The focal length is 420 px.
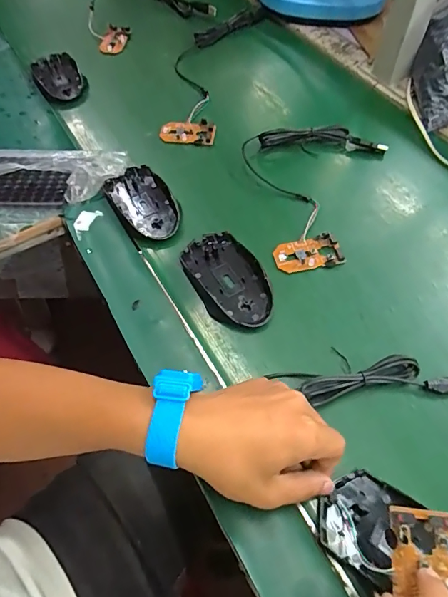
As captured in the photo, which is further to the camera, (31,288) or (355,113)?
(355,113)

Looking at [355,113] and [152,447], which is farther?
[355,113]

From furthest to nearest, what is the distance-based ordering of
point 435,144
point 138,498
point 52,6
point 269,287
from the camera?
point 52,6 > point 435,144 > point 138,498 > point 269,287

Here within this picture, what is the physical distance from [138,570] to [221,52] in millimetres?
708

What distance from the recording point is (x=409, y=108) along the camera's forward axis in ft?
1.812

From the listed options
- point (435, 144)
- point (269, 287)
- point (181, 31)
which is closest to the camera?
point (269, 287)

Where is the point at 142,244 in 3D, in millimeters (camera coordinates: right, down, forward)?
(-86, -58, 444)

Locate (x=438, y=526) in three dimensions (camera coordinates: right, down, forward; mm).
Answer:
(126, 134, 248)

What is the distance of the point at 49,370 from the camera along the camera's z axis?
32.2 cm

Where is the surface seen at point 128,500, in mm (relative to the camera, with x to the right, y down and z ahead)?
(-103, 219, 465)

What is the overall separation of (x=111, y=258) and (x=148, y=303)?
7.3cm

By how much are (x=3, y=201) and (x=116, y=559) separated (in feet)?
1.301

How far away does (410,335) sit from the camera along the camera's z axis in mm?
396

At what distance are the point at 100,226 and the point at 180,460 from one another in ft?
0.918

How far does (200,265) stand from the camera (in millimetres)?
423

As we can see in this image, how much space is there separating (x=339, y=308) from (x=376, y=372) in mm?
79

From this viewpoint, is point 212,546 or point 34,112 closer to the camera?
point 34,112

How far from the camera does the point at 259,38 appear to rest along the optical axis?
0.654 metres

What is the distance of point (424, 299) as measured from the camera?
0.404 m

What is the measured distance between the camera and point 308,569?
28.7 centimetres

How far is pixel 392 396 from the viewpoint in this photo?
35.7cm

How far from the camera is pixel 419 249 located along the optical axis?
42.7cm

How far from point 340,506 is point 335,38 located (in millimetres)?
669
